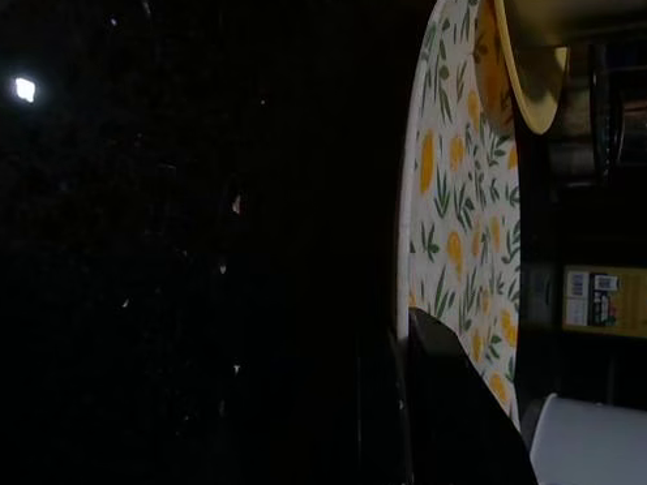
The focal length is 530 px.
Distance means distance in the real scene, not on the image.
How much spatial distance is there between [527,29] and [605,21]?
1.31 inches

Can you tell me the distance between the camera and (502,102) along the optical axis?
0.721ft

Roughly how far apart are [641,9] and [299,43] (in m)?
0.176

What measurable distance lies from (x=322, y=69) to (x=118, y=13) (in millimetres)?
63

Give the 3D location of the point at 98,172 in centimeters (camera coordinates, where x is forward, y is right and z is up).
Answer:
(8.1, -3.4, 1.0)

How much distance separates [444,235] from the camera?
0.174 m

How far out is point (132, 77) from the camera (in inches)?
3.35

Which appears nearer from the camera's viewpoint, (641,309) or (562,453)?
(562,453)

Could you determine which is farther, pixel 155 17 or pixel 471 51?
pixel 471 51

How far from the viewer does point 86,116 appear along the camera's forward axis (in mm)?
79

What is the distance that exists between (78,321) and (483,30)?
0.563 ft

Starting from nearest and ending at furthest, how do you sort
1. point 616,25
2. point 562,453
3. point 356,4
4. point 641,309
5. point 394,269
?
point 394,269 → point 356,4 → point 616,25 → point 562,453 → point 641,309

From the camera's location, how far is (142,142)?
0.087m

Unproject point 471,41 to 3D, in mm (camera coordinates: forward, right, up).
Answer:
(183, 52, 71)

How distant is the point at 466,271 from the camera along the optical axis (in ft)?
0.648

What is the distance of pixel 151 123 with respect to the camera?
8.9 centimetres

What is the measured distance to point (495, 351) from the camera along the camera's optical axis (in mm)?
232

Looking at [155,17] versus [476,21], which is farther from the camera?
[476,21]

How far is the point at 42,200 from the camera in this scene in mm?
74

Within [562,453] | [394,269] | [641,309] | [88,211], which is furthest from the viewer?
[641,309]

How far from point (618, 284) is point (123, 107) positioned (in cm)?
47.3

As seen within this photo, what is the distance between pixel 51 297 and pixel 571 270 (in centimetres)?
47.9

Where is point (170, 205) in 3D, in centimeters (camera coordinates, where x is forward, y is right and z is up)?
(9.2, -2.6, 0.6)
